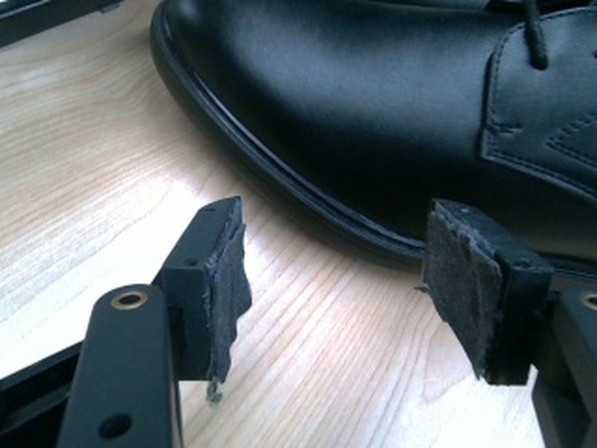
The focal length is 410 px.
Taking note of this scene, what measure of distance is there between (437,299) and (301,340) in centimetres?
6.5

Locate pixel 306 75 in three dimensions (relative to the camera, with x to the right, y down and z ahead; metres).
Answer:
(0.003, -0.054, 0.148)

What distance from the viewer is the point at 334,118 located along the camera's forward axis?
0.15 m

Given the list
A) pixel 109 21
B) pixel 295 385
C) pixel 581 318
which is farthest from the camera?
pixel 109 21

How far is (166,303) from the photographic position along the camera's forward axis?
74 mm

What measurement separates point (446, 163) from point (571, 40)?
0.06 meters

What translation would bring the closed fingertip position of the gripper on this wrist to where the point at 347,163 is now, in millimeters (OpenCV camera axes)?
(9, -24, 38)

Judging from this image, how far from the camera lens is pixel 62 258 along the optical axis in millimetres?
139

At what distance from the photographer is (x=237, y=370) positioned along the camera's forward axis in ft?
0.46

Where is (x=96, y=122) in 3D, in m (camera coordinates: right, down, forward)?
(-0.084, -0.042, 0.168)

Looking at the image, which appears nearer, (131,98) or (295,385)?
(295,385)

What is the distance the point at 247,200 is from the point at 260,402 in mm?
79

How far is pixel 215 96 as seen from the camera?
6.03 inches

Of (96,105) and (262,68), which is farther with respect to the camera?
(96,105)

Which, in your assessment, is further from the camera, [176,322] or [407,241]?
[407,241]

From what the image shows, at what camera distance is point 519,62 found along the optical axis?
146 mm

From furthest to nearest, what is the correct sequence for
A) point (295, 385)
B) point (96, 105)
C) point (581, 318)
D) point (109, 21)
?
point (109, 21) → point (96, 105) → point (295, 385) → point (581, 318)

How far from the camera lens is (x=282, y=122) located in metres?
0.15

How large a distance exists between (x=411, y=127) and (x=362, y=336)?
3.21 inches

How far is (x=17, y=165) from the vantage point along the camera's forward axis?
0.15 m

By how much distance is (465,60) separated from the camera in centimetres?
14.8

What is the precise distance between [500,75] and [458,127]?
2.4 cm

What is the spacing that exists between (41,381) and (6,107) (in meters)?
0.14

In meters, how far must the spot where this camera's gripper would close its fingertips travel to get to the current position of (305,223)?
0.05

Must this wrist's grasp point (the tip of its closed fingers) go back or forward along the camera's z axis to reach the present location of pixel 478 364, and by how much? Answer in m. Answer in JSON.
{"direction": "back", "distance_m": 0.030}

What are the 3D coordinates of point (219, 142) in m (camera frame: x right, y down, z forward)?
(-0.031, -0.032, 0.158)

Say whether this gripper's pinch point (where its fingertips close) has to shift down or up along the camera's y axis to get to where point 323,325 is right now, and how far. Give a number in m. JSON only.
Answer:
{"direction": "down", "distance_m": 0.037}
